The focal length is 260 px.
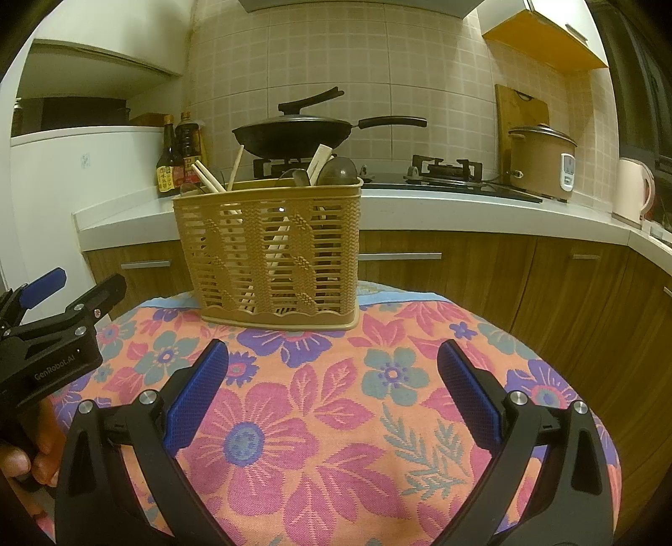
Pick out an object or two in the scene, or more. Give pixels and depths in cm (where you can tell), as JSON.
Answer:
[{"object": "floral cloth", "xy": [336, 420], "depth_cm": 16.7}, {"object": "tan slatted utensil basket", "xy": [268, 253], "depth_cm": 22.7}, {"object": "pink kettle", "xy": [633, 190]}, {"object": "rice cooker", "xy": [539, 161], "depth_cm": 56.6}]

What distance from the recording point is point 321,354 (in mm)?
231

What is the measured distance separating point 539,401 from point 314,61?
107.6cm

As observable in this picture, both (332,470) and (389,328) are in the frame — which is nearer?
(332,470)

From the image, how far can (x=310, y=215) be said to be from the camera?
21.0cm

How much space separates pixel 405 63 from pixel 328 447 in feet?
3.592

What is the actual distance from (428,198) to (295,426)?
339 millimetres

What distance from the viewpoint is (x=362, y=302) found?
0.306 m

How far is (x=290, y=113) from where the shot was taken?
57.9cm

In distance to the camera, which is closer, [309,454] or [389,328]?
[309,454]

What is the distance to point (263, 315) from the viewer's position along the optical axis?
0.851 ft

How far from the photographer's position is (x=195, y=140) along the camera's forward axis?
0.730 m

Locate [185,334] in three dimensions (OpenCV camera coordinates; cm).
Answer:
(-16.8, 6.9, 25.0)

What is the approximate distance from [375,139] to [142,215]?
0.784 m

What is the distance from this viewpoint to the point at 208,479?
0.115m

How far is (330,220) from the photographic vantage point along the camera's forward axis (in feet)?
0.699

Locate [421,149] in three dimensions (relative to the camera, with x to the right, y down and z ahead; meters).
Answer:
(0.327, -0.465, 0.850)

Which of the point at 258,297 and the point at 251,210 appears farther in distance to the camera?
the point at 258,297
